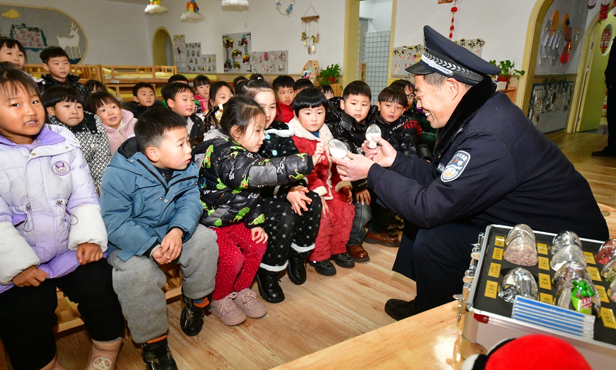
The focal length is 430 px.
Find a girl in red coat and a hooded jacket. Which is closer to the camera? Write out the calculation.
Girl in red coat: pixel (324, 184), depth ≈ 214.6 cm
Hooded jacket: pixel (146, 201), depth ≈ 146.7 cm
Compare the depths: 146.7 < 214.6
Closer: hooded jacket
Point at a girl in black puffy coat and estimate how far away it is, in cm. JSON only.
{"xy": [241, 201], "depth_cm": 166.0}
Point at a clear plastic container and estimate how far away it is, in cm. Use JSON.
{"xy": [579, 296], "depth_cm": 89.1}
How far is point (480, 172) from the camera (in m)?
1.285
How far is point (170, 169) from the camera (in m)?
1.562
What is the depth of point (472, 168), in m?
1.294
